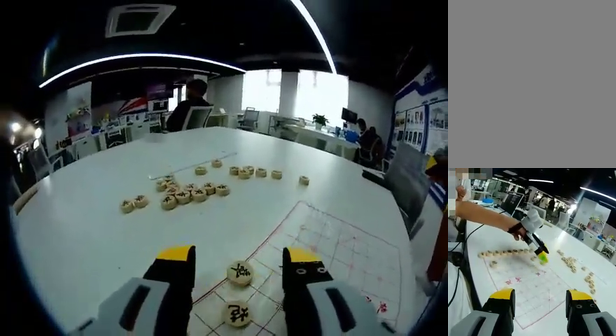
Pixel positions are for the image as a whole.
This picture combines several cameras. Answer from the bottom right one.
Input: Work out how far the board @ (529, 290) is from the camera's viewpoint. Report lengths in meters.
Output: 0.286
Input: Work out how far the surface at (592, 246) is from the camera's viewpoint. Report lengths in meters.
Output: 2.977
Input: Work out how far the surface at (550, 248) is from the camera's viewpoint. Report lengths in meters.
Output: 0.626
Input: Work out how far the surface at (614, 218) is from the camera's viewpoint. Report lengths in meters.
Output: 3.679
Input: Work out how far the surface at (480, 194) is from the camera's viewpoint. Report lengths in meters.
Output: 3.979
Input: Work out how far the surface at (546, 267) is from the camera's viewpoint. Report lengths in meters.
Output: 0.421
